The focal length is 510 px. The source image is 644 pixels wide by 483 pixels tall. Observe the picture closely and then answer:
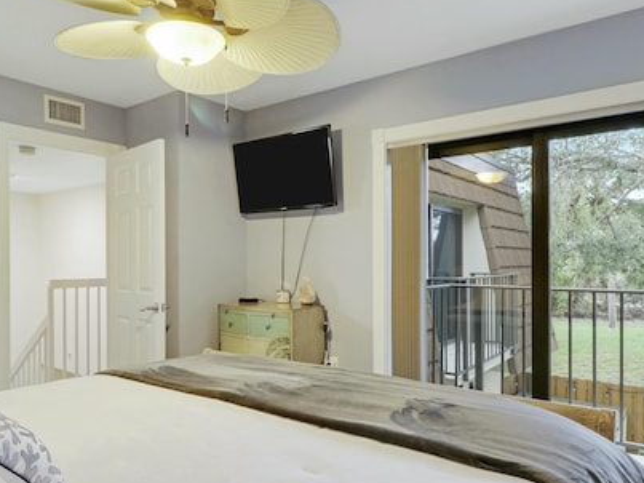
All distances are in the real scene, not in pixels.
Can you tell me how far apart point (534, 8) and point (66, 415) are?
2616 millimetres

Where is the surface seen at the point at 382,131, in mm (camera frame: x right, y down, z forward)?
(376, -686, 3321)

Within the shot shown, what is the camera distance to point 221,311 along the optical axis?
3.69 metres

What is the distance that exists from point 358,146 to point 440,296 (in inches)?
47.6

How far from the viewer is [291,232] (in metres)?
3.76

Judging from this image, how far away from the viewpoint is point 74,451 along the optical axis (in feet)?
3.85

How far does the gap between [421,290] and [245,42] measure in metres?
2.12

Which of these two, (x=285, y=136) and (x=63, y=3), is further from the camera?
(x=285, y=136)

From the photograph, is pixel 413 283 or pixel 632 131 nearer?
pixel 632 131

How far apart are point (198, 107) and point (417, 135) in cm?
158

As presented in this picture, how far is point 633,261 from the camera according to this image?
9.71 feet

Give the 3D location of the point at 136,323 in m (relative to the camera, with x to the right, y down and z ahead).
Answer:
(-1.28, 0.57, 3.41)

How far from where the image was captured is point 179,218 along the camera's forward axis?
3.53 metres

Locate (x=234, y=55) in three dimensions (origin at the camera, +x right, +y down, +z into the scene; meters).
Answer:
(-0.34, -0.71, 1.99)

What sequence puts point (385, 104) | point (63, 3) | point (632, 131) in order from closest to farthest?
1. point (63, 3)
2. point (632, 131)
3. point (385, 104)

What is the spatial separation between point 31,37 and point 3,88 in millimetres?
704

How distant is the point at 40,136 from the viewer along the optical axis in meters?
3.31

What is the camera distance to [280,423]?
1.44 meters

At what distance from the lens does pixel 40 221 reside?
7.06 metres

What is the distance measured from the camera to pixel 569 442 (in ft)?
4.26

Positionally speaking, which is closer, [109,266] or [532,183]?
[532,183]

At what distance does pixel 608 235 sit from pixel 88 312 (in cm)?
427

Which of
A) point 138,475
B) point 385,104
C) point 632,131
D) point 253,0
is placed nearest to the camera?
point 138,475
